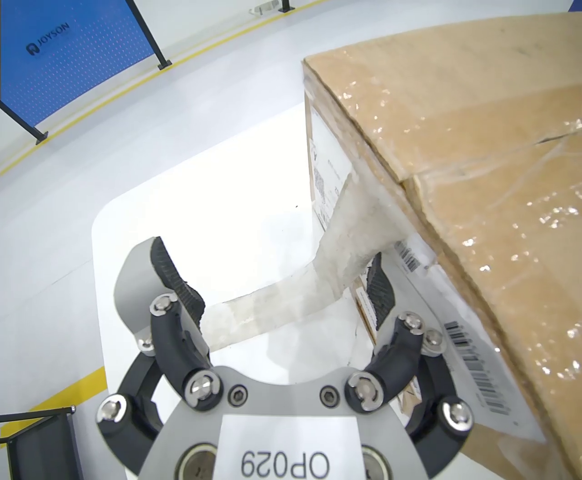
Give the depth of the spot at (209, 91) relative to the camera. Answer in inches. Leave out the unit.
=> 65.1
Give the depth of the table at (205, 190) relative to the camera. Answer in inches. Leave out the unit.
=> 12.9
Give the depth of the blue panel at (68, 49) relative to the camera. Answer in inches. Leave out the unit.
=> 63.4
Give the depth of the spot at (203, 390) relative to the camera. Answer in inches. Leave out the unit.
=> 2.5
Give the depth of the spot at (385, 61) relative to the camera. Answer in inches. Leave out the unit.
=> 5.0
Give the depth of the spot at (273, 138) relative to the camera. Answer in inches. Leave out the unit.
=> 13.9
